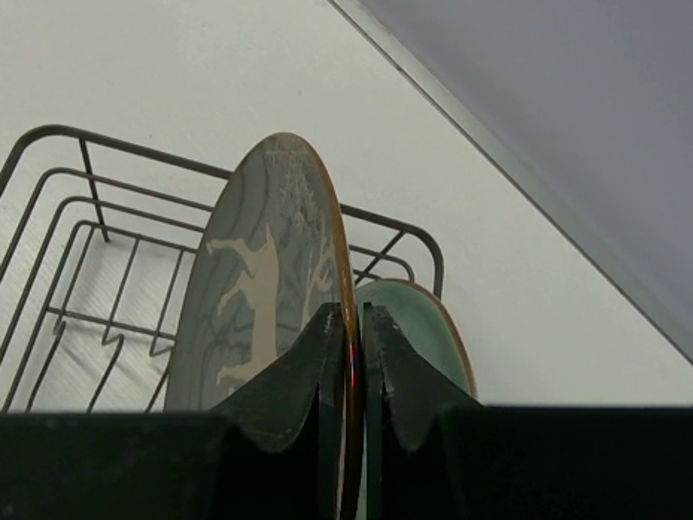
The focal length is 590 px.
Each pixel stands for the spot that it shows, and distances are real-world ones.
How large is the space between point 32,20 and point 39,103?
75 mm

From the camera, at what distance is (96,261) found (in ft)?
1.343

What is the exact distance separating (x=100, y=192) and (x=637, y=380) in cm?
46.2

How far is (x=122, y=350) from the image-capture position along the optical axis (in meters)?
0.395

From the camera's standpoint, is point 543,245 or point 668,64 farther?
point 543,245

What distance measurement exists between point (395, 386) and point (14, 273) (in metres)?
0.379

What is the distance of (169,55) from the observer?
1.548 ft

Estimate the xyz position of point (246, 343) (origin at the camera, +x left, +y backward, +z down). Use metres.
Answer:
(0.039, -0.230, 0.032)

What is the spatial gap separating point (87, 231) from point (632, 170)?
436 millimetres

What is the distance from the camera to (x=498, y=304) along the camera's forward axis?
1.602 feet

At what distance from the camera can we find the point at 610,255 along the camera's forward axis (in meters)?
0.549

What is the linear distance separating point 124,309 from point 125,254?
40 mm

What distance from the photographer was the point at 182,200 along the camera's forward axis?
412 mm

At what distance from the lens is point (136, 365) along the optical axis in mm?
395

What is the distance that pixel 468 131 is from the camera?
1.800ft

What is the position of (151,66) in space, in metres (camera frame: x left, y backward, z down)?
(0.157, -0.465, -0.156)

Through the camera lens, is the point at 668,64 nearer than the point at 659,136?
Yes

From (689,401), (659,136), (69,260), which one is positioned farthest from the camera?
(689,401)

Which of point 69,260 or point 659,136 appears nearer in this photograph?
point 69,260

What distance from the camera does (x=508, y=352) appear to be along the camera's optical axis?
479mm

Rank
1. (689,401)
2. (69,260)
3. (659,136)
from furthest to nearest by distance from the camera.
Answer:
(689,401), (659,136), (69,260)

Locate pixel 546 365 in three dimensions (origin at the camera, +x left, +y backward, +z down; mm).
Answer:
(-164, -484, 87)
